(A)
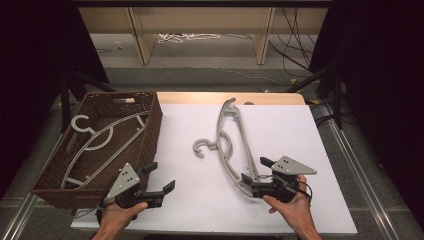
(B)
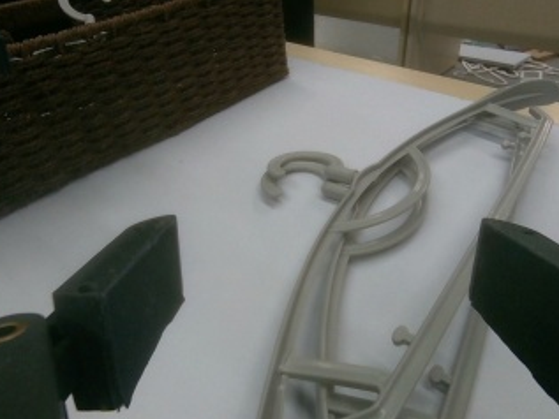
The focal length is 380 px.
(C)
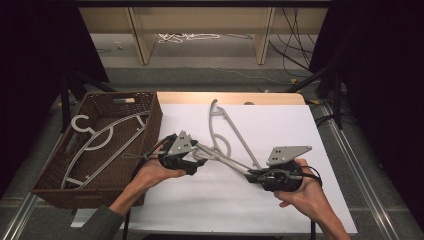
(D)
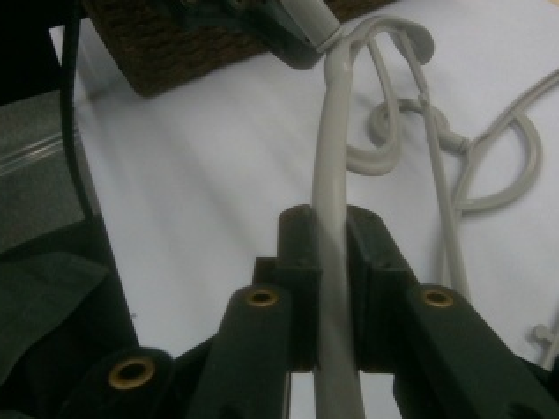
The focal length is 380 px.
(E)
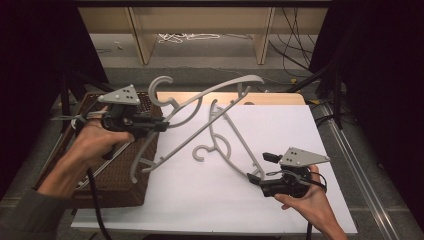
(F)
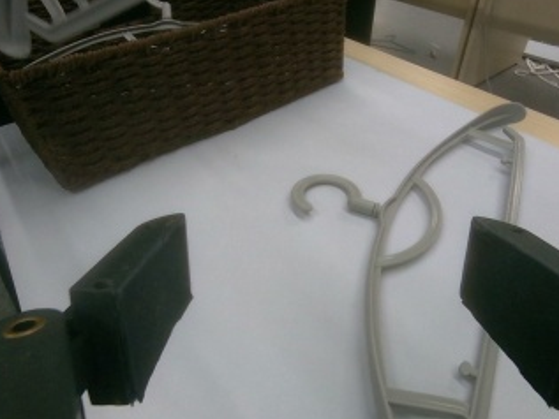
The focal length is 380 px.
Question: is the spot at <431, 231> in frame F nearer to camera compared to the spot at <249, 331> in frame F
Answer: no

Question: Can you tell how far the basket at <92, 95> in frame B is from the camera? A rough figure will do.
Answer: 34 centimeters

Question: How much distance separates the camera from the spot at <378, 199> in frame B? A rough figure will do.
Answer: 30 centimeters

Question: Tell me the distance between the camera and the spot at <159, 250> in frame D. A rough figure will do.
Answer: 28 centimeters

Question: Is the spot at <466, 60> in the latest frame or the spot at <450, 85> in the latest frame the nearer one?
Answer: the spot at <450, 85> in the latest frame

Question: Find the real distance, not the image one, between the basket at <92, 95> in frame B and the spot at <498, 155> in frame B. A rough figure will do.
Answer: 36 centimeters

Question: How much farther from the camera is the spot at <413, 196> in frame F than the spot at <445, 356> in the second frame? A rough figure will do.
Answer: 15 centimeters

